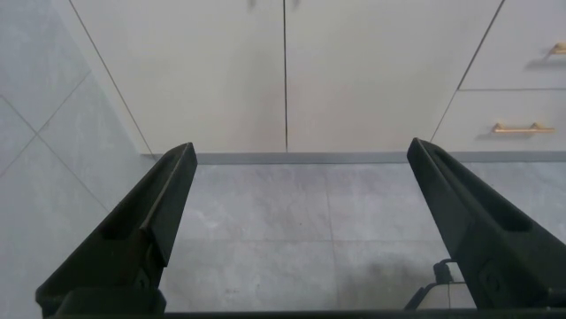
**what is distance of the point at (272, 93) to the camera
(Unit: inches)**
About 28.0 inches

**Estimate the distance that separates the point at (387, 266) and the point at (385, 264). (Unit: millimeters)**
About 8 millimeters

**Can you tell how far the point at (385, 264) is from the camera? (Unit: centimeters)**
About 78.4 centimeters

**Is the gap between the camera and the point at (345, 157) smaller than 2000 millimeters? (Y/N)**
Y

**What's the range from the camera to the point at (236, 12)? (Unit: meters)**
About 0.562 meters

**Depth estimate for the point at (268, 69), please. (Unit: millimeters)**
About 659 millimeters

